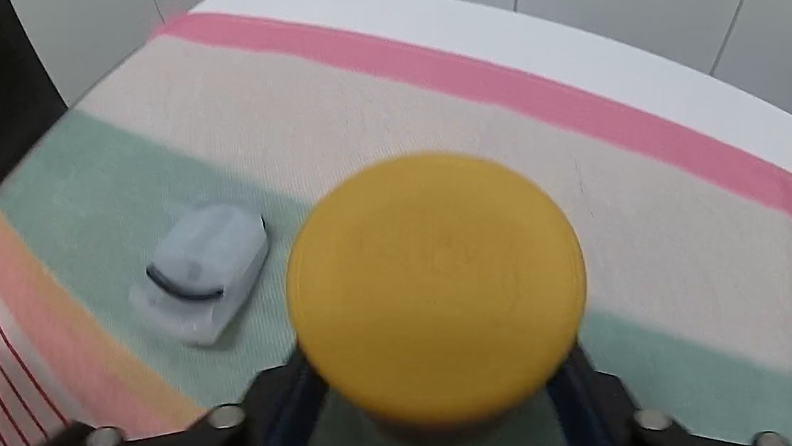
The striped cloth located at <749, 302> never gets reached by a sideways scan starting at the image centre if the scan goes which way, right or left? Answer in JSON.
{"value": "left"}
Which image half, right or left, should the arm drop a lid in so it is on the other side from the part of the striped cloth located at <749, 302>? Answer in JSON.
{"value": "left"}
